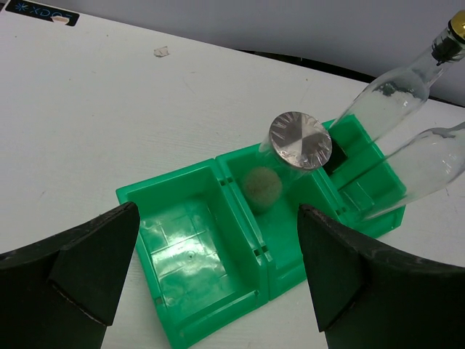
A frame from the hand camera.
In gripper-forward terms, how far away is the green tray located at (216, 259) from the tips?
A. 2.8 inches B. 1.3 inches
A
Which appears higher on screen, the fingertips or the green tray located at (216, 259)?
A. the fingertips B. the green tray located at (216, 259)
A
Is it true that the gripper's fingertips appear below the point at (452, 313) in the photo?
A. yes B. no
B
